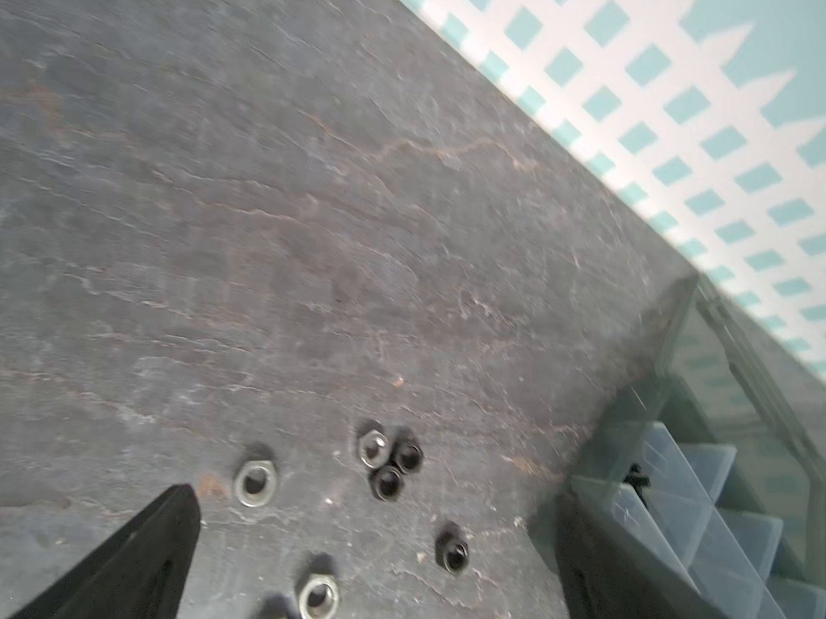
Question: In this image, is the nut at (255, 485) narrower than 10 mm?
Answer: no

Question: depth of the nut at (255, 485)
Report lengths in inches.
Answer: 8.8

